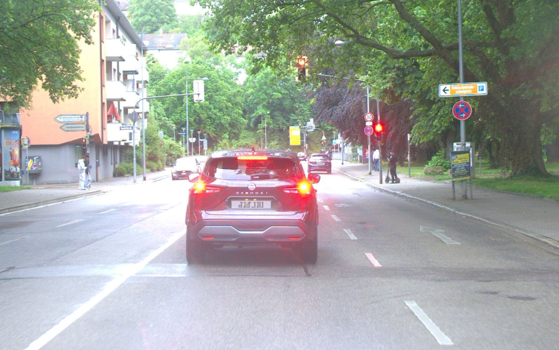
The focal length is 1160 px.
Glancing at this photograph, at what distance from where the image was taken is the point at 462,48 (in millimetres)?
47968

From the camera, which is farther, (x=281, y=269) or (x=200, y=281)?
(x=281, y=269)

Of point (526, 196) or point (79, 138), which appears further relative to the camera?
point (79, 138)

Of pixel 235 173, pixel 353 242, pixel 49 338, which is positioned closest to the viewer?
pixel 49 338

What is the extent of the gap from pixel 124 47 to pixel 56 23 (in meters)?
34.9

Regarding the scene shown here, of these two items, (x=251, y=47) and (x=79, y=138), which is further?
(x=79, y=138)

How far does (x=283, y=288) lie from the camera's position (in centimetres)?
1336

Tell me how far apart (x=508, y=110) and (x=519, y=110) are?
528mm

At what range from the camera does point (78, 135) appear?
234 ft

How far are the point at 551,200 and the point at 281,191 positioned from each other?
19.7 m

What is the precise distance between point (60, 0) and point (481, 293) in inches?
1206

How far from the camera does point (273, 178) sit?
1519 cm

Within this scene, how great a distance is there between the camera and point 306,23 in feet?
162

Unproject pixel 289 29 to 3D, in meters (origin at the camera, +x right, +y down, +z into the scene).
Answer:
(0.43, -6.04, 48.42)

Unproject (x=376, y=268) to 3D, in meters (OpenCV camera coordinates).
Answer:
(1.31, 1.25, 15.65)

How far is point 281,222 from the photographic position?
15121 millimetres

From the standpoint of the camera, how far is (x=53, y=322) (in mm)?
10641

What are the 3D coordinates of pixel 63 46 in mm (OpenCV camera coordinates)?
(-8148, -4810, 44001)

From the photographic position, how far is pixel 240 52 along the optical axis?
155 ft

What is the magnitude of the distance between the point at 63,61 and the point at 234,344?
3459cm

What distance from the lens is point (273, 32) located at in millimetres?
48245

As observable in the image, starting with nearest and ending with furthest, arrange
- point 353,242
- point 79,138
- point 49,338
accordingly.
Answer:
point 49,338
point 353,242
point 79,138

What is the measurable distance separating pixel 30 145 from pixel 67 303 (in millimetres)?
47899
